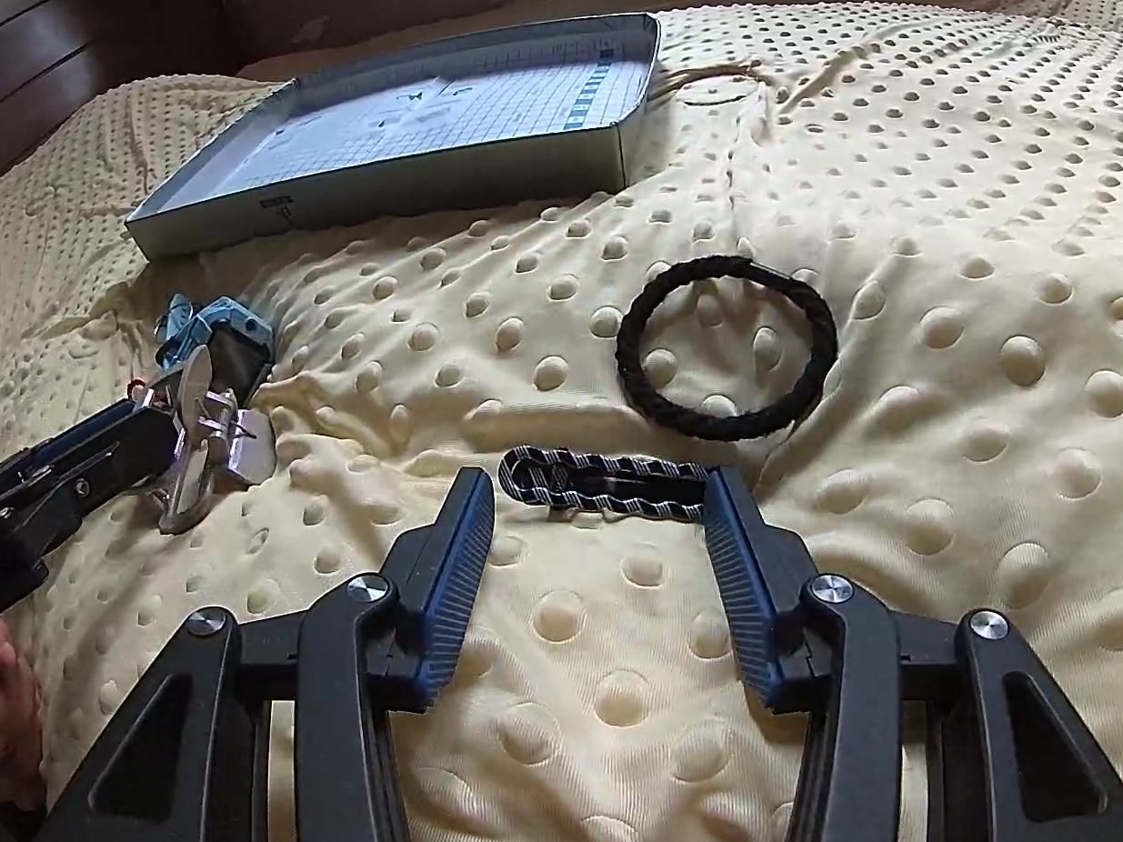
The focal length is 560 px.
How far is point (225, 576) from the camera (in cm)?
11.0
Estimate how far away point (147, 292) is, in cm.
28.8
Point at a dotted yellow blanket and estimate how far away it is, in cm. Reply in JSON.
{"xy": [999, 318], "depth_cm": 9.8}
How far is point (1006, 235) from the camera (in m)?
0.12
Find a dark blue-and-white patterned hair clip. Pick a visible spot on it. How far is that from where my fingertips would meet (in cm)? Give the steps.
Where the fingertips would meet: pixel (596, 494), depth ≈ 12.9 cm
Dark blue-and-white patterned hair clip: pixel (599, 480), depth ≈ 12.5 cm
Ahead = object depth − fingertip depth = 12.5 − 12.9 = -0.4 cm
Right of the fingertips ≈ 0.1 cm
Down from the fingertips ≈ -0.5 cm
Total distance = √(ahead² + right² + down²) = √((-0.4)² + 0.1² + (-0.5)²) = 0.6 cm
